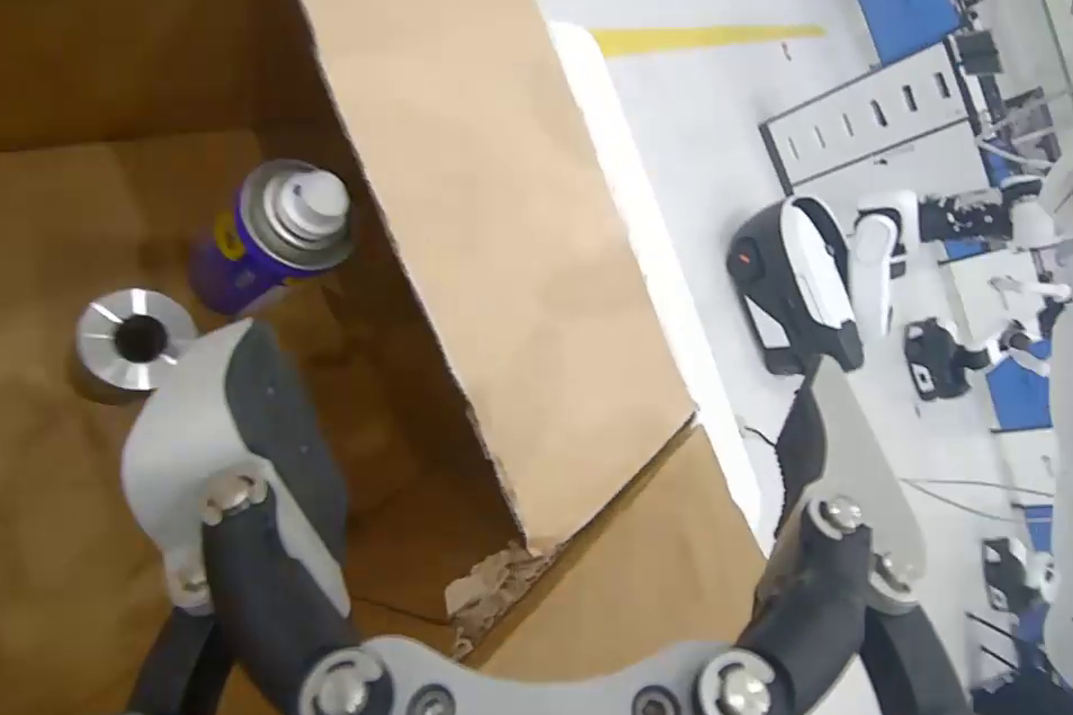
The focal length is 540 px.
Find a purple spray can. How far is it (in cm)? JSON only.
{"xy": [262, 243], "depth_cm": 19.5}
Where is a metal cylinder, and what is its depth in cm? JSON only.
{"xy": [122, 347], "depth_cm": 19.4}
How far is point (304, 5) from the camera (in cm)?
15.4
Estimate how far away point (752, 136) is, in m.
2.757
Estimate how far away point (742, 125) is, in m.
2.706
